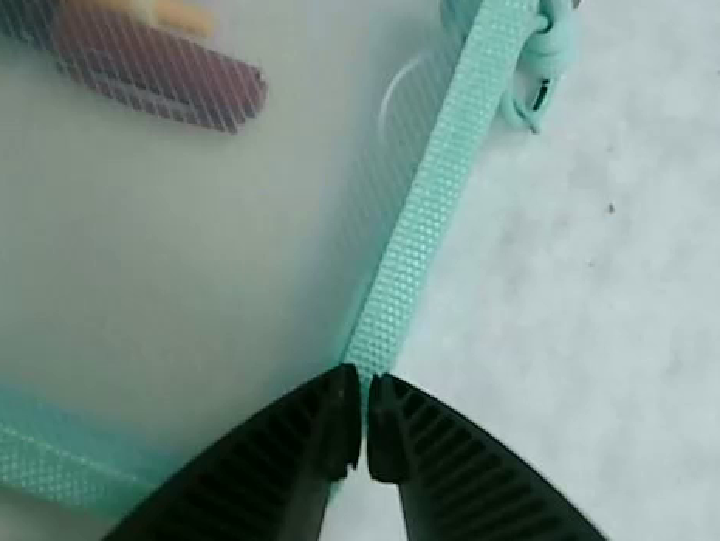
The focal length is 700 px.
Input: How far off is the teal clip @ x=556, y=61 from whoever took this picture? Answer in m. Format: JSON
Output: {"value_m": 0.163}
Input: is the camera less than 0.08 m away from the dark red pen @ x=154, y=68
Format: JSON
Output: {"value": false}
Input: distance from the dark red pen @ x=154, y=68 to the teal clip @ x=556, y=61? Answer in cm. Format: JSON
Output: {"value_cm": 9.1}
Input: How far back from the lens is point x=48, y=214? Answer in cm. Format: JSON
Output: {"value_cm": 15.0}
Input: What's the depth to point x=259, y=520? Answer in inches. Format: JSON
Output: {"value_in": 3.7}
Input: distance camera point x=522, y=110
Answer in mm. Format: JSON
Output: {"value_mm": 164}
